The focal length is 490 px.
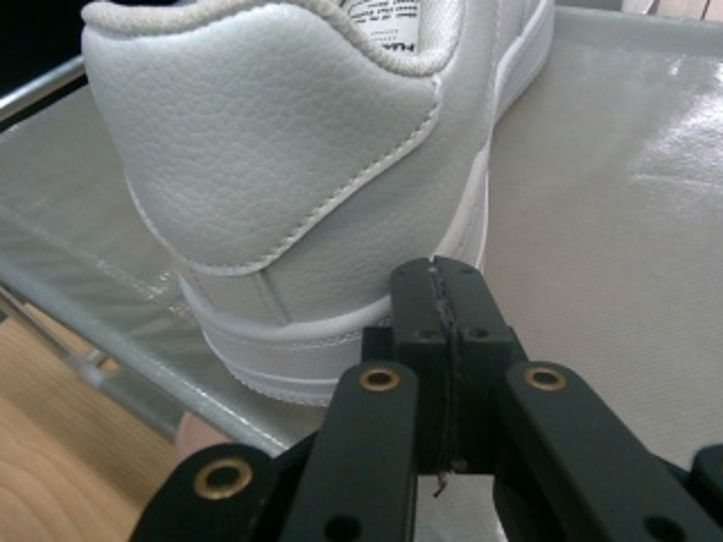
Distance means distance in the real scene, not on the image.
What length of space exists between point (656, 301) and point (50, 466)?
0.38 metres

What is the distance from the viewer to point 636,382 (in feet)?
0.41

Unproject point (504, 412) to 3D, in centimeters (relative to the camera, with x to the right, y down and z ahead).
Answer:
(2.1, 2.1, 7.1)

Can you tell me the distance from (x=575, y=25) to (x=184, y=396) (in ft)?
0.81

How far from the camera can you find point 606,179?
0.573ft

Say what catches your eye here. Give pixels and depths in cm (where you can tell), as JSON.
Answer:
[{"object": "shelf", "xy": [703, 226], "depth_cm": 15.3}, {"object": "sneaker", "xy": [297, 170]}]

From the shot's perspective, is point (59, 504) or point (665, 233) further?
point (59, 504)

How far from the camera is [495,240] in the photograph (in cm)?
16.8

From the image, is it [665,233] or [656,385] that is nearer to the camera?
[656,385]

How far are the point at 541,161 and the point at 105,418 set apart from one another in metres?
0.34

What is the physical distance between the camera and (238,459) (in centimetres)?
6.1

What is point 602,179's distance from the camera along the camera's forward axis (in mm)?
175

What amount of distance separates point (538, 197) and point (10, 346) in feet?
1.46

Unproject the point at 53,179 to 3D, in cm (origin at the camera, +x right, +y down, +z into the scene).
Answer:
(-14.1, -4.2, 23.2)

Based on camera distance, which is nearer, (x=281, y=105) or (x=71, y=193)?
(x=281, y=105)

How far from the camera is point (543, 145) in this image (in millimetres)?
192

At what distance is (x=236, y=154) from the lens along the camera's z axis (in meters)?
0.10

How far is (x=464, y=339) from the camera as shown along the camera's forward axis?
78mm
